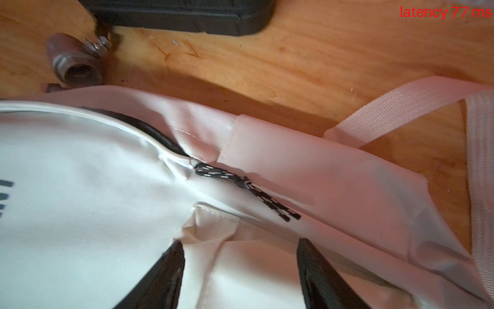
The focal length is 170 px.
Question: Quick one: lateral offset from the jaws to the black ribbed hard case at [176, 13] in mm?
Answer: The side-to-side move that centers the gripper on the black ribbed hard case at [176, 13] is 67 mm left.

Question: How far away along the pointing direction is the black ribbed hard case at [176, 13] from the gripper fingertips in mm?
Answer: Projected onto the approach axis, the distance from the fingertips to the black ribbed hard case at [176, 13] comes to 168 mm.

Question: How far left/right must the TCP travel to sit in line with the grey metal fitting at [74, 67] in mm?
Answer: The lateral move that lines the hand up with the grey metal fitting at [74, 67] is 196 mm left.

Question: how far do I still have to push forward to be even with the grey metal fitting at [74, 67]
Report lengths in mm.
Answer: Along where the gripper points, the separation between its tips and the grey metal fitting at [74, 67] is 166 mm.

